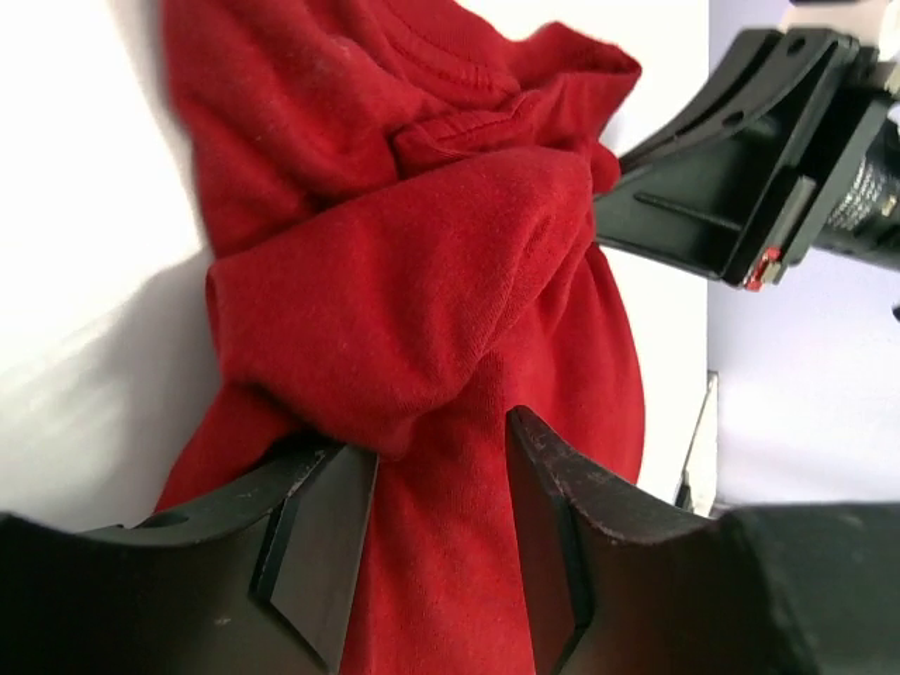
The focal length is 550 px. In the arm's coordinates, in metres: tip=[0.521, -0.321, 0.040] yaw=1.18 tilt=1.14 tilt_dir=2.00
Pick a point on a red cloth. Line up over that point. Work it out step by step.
Red cloth: at (401, 161)
Going straight down, the gripper lands at: (432, 405)
Error right in the picture ≈ 0.002 m
Error up in the picture ≈ 0.064 m
Picture right, in the arm's axes = (cos(yaw), sin(yaw)) = (cos(1.18), sin(1.18)) = (0.381, 0.925)
Picture up, in the arm's axes = (-sin(yaw), cos(yaw)) = (-0.925, 0.381)
Move = error right * picture right + error up * picture up = 0.002 * (0.381, 0.925) + 0.064 * (-0.925, 0.381) = (-0.058, 0.026) m
Goal = tip + move = (0.521, -0.321) + (-0.058, 0.026) = (0.463, -0.295) m
Length of the move = sqrt((-0.058)^2 + 0.026^2) = 0.064 m
Lined up to begin with (within 0.02 m)? 0.064 >= 0.02, so no
